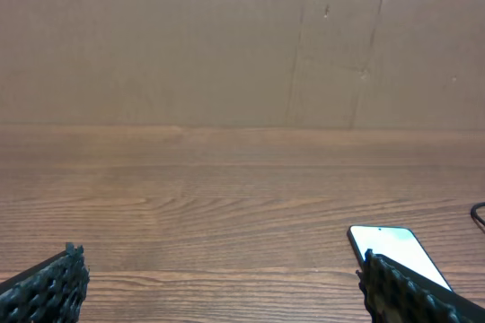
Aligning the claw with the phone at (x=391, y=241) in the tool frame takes 18.7 cm to the right and 15.4 cm down.
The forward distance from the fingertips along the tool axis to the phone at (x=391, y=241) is 18.6 cm.
